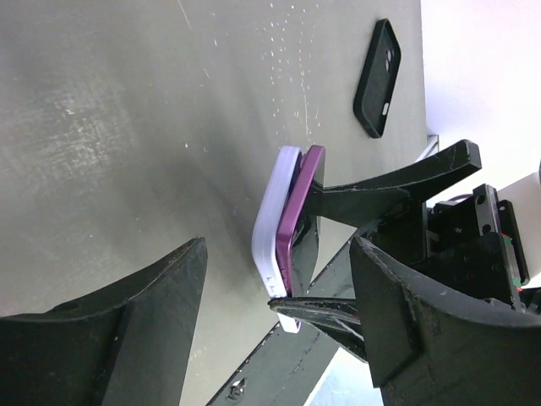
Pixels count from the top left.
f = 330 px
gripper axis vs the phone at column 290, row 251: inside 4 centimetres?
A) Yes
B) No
A
